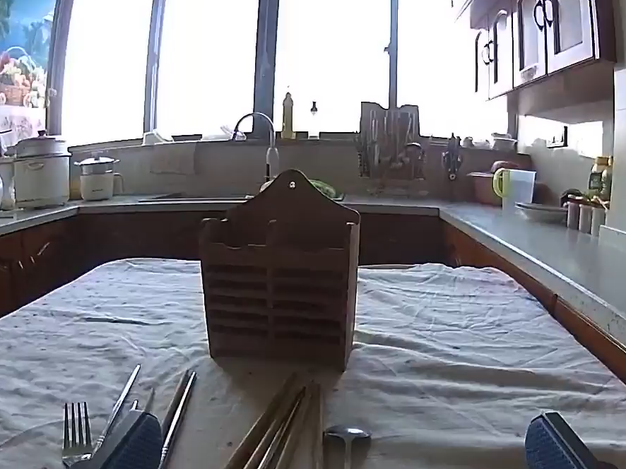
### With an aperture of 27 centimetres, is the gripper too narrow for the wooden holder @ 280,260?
no

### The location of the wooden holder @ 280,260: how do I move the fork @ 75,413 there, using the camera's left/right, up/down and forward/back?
16.0 centimetres right, 12.7 centimetres up, 9.8 centimetres forward

